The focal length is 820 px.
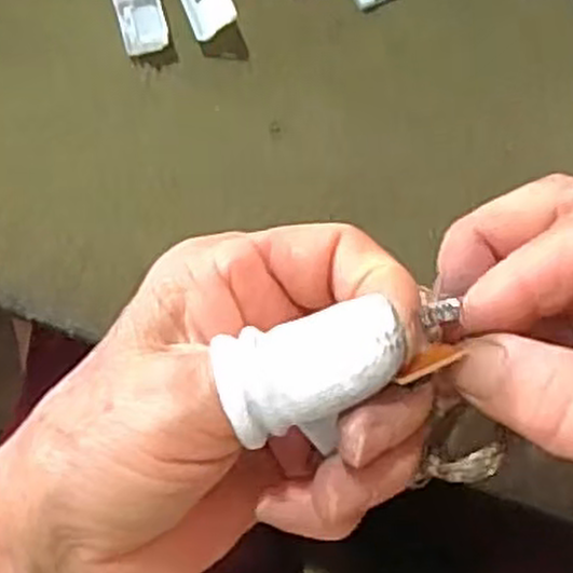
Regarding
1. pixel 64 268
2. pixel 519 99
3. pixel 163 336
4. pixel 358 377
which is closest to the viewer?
pixel 358 377

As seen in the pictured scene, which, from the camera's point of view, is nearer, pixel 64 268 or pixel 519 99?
pixel 64 268

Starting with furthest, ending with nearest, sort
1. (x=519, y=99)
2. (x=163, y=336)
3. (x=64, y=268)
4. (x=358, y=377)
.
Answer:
(x=519, y=99), (x=64, y=268), (x=163, y=336), (x=358, y=377)

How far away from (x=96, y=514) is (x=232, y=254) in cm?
7.1

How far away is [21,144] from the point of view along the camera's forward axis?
30.8cm

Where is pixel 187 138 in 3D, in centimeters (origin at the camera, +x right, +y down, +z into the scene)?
(-3.8, -5.7, 31.4)

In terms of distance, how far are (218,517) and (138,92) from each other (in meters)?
0.167

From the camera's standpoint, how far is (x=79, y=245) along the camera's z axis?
302mm

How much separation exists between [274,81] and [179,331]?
5.74 inches

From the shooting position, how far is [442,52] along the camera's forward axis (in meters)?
0.331

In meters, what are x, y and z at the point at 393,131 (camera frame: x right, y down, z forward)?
(0.042, -0.061, 0.321)

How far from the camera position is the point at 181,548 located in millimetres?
228

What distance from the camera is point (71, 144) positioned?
311mm

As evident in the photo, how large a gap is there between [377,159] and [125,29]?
111 mm

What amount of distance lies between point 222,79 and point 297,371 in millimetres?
164

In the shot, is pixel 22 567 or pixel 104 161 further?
pixel 104 161

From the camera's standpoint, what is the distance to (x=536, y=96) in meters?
0.333

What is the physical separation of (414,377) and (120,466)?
0.233ft

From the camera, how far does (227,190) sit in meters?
0.312

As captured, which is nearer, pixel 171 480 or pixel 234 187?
pixel 171 480

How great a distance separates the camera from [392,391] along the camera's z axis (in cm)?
19.7

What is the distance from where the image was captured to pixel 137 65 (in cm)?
31.6

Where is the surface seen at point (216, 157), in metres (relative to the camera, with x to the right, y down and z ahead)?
(-0.027, -0.050, 0.314)
